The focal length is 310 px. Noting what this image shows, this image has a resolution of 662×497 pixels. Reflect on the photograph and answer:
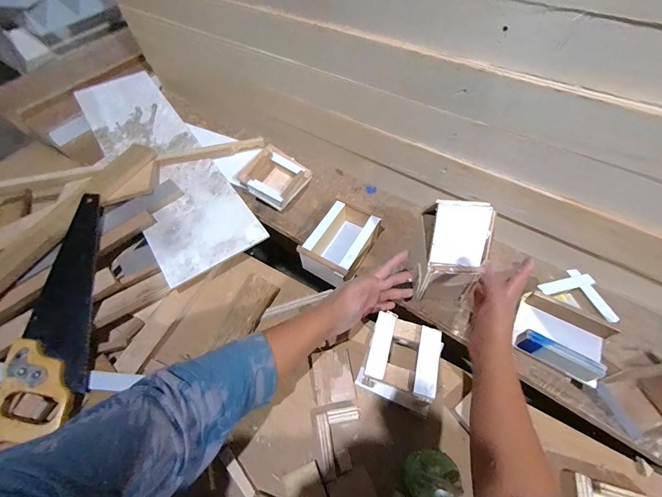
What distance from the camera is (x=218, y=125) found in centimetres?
83.8

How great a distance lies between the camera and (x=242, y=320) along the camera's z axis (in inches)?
20.44

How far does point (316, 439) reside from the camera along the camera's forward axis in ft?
1.423

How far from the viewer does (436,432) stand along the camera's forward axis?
0.431 m

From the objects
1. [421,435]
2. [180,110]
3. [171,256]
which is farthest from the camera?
[180,110]

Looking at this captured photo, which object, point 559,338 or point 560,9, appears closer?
point 560,9

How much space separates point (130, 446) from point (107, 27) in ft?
4.558

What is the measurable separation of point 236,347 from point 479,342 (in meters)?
0.305

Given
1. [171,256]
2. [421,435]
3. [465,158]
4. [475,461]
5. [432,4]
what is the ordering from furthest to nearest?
[171,256] → [465,158] → [421,435] → [432,4] → [475,461]

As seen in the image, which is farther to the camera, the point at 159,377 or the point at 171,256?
the point at 171,256

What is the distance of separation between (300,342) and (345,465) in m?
0.178

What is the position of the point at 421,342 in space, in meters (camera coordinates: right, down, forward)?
(0.124, 0.128, 0.422)

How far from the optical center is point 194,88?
2.668ft

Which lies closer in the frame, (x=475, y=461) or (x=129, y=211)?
(x=475, y=461)

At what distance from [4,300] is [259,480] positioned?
49.8cm

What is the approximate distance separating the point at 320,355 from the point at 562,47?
51.0 cm

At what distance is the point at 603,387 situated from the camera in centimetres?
42.9

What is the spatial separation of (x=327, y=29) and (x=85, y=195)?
1.726ft

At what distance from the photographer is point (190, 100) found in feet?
2.772

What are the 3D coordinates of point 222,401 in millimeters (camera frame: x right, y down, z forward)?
(-123, 174, 352)

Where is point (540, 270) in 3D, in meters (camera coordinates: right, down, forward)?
(0.389, 0.041, 0.573)

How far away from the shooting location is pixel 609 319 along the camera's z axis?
430 mm

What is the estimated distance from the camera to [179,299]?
552mm
